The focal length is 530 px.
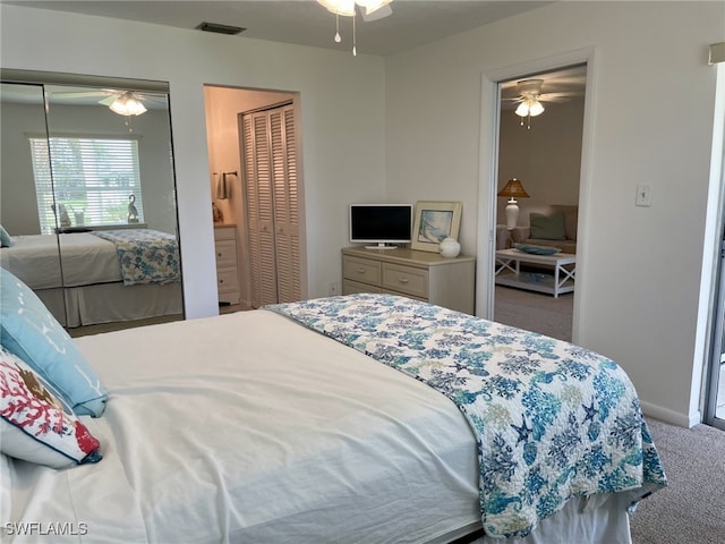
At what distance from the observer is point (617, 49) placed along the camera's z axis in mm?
2844

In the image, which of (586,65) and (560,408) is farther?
(586,65)

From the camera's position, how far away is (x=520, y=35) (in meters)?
3.38

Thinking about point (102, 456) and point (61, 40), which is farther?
point (61, 40)

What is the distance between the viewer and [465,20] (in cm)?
352

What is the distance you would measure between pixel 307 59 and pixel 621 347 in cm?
308

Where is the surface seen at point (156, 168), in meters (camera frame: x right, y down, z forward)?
(-1.44, -0.73, 3.70)

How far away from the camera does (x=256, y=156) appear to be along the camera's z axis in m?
5.13

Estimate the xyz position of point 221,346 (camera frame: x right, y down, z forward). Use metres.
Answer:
(-0.53, 0.28, 1.99)

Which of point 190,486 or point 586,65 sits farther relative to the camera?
point 586,65

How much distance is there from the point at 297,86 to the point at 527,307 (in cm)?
301

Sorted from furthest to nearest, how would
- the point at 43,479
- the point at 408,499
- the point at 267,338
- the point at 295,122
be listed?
the point at 295,122 → the point at 267,338 → the point at 408,499 → the point at 43,479

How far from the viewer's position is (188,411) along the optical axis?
4.60 ft

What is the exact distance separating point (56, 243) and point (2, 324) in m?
2.43

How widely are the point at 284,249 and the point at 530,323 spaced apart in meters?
2.31

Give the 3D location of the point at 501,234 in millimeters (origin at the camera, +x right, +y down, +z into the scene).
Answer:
(1867, -511, 7086)

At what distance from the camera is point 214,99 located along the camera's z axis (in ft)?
18.5

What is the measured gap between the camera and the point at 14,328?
4.39 ft

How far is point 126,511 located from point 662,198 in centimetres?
274

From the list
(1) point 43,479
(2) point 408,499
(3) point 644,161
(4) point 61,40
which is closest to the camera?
(1) point 43,479

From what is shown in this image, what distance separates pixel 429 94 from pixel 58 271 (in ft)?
9.75

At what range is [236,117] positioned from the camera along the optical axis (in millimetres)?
5359

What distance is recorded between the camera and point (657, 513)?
204 cm
